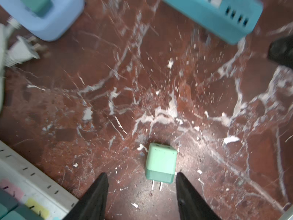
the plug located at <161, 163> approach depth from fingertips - 65 millimetres
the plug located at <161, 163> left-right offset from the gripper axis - Right 29 millimetres
